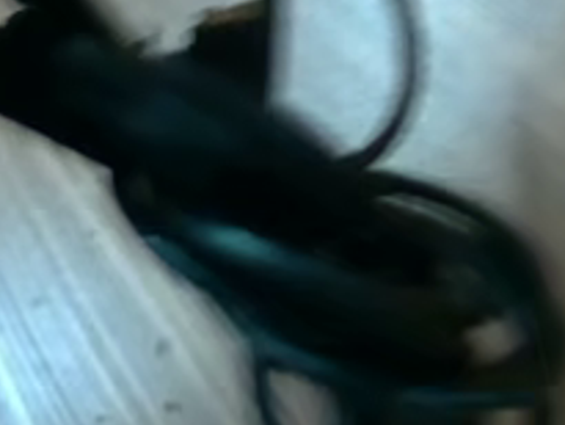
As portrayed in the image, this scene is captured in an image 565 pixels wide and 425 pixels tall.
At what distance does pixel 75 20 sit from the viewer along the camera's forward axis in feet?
0.476

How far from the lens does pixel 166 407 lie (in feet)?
1.071

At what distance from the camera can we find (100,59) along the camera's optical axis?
0.483 feet

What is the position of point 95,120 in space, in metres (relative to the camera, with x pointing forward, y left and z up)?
(0.148, 0.031, 0.015)

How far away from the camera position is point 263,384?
31.2 centimetres

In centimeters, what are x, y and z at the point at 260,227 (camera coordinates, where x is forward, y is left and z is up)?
(15.1, 0.4, -0.2)

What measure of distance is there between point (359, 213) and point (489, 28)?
6.74 inches

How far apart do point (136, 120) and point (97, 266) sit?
214 millimetres

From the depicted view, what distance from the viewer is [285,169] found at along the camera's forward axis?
0.490 ft

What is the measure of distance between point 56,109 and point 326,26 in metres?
0.200

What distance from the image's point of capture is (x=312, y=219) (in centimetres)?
15.6

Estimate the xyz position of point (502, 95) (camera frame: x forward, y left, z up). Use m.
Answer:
(0.300, -0.074, 0.040)

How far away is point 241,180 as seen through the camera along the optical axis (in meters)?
0.148

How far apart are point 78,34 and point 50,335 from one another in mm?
229

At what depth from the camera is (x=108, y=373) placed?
33.9 centimetres

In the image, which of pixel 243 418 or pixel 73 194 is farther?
pixel 73 194

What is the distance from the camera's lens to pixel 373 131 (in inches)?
12.45

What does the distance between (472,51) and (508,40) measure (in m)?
0.012

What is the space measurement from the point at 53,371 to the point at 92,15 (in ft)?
0.756
